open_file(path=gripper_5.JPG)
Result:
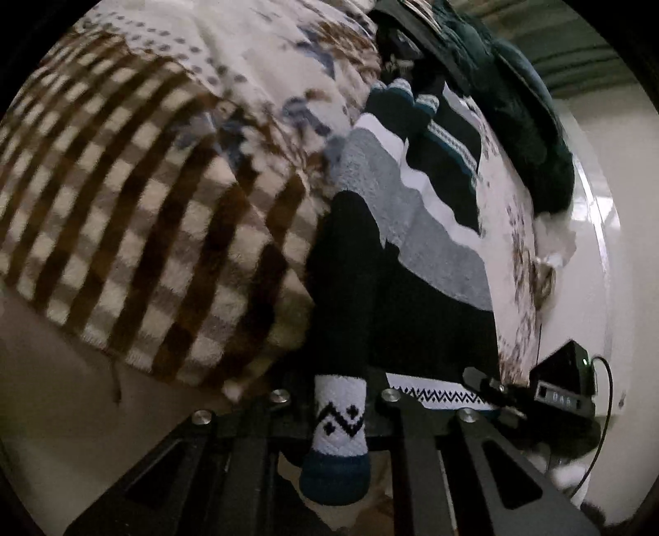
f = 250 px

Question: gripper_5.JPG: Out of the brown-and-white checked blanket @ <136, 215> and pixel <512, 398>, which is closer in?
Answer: The brown-and-white checked blanket @ <136, 215>

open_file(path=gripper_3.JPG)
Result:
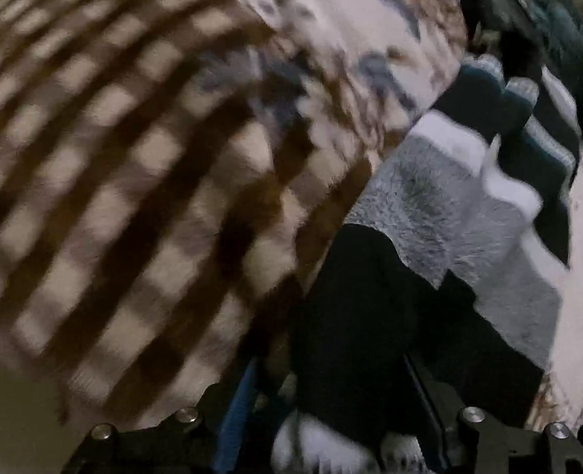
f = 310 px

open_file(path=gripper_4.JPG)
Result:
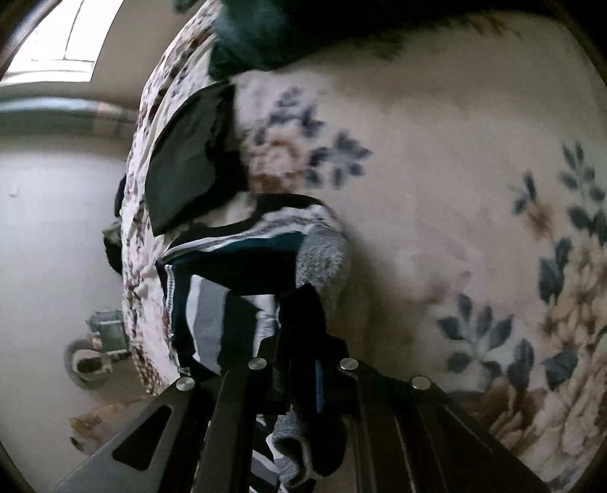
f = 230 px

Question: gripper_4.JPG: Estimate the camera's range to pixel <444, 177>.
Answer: Around 164 millimeters

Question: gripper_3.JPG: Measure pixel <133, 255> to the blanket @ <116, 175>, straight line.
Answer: Around 29 millimeters

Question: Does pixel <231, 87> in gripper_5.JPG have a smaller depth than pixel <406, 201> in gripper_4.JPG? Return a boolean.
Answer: True

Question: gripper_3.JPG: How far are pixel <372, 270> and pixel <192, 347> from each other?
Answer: Around 72 millimeters

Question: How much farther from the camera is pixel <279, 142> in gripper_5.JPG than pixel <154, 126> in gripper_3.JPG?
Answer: 51 millimeters

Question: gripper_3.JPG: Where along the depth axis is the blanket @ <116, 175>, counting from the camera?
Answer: Around 93 millimeters

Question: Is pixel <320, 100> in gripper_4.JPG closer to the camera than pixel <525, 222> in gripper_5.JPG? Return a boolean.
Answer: True

